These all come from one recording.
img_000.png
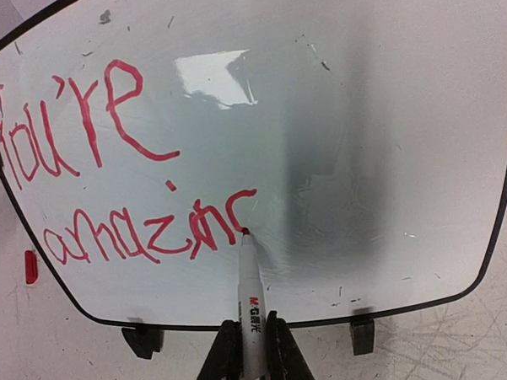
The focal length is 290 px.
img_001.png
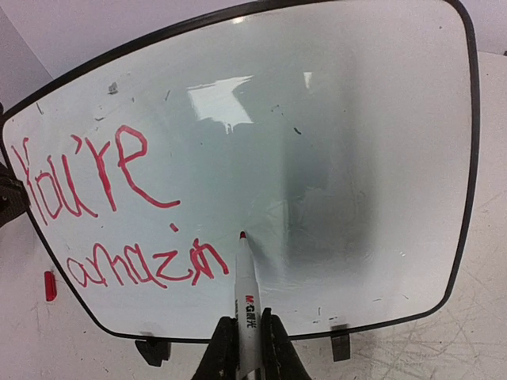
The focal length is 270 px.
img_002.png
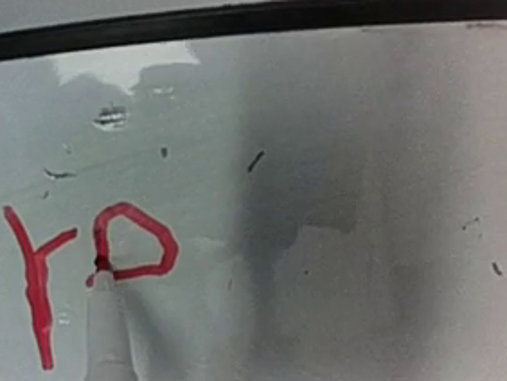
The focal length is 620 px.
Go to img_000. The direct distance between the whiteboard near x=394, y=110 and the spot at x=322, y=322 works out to 13.2cm.
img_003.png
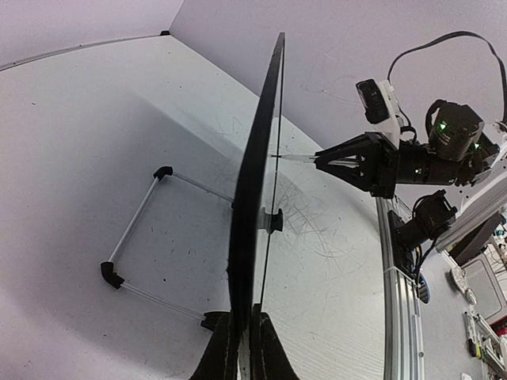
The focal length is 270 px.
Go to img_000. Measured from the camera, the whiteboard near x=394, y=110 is 10.6cm away.
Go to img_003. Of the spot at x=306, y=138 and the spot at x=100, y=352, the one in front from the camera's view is the spot at x=100, y=352.
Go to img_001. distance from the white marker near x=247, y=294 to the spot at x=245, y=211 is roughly 5.1cm
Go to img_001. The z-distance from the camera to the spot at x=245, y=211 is 14.3cm.
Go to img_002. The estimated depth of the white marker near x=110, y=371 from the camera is 10.7cm.
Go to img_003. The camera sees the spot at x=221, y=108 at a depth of 50.4cm.
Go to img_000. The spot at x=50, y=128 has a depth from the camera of 12.5cm.
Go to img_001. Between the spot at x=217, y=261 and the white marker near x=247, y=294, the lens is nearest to the white marker near x=247, y=294.
